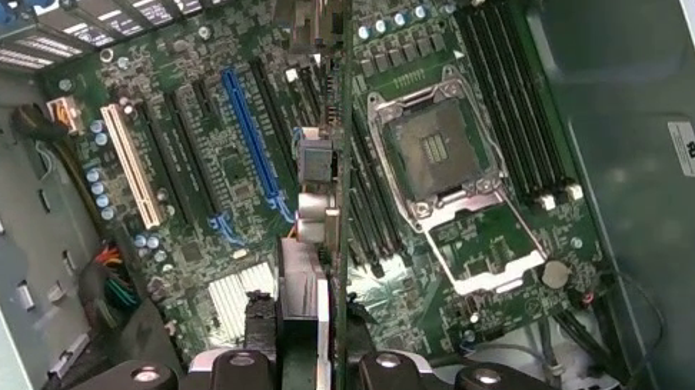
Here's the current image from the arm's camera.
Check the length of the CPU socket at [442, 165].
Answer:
13.8 centimetres
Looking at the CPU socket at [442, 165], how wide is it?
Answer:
7.9 centimetres
